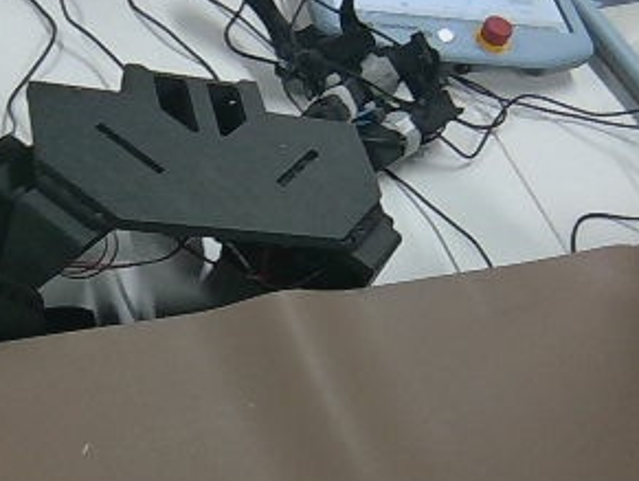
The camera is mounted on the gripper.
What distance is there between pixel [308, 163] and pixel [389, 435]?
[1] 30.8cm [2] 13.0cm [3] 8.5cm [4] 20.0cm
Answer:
[4] 20.0cm
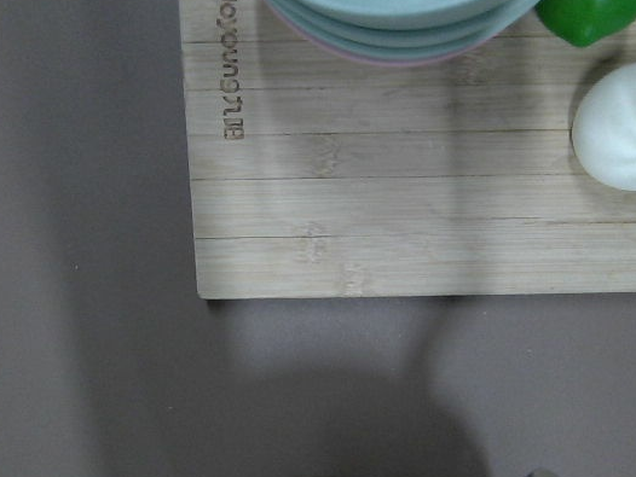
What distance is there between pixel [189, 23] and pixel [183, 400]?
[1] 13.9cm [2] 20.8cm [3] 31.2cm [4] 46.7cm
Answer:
[2] 20.8cm
